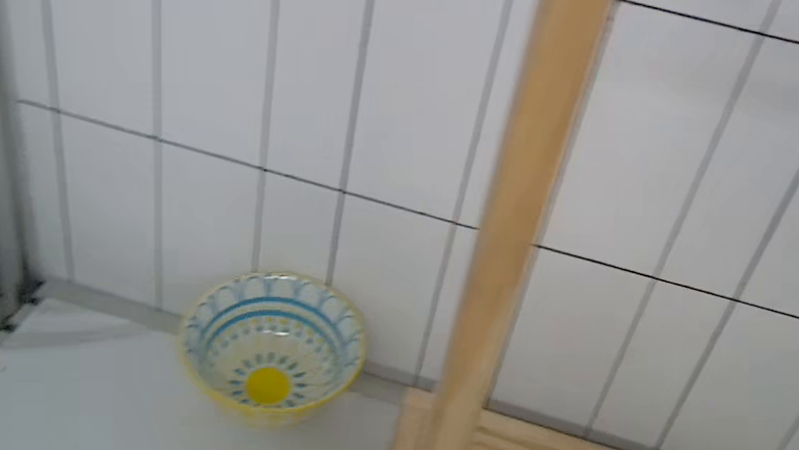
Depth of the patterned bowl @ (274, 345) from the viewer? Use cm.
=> About 50.2 centimeters.
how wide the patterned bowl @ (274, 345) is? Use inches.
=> About 4.2 inches.
